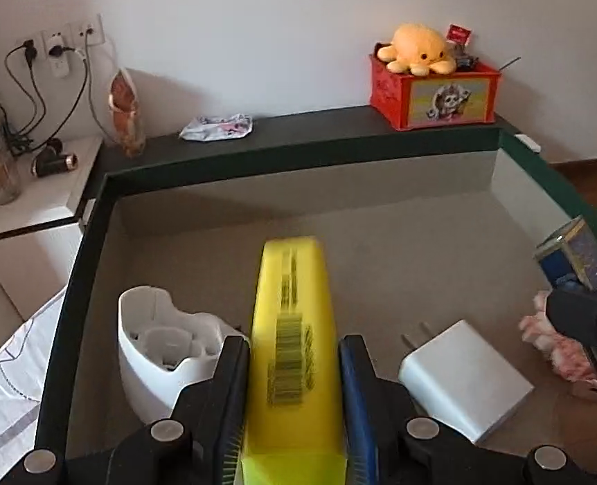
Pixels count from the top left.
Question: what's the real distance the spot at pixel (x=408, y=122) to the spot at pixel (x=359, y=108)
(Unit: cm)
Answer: 18.6

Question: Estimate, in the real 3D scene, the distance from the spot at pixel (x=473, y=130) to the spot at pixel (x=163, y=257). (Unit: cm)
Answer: 22.7

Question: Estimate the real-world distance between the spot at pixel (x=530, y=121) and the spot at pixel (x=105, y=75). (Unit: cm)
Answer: 145.6

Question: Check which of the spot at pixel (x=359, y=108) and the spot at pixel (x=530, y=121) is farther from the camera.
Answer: spot at pixel (x=530, y=121)

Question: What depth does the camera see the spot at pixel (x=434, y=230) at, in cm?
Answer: 27.5

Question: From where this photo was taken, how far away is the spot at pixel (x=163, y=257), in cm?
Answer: 26.2

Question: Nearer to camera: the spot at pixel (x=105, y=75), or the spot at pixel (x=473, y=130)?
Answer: spot at pixel (x=473, y=130)

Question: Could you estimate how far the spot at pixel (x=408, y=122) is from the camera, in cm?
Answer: 107.3

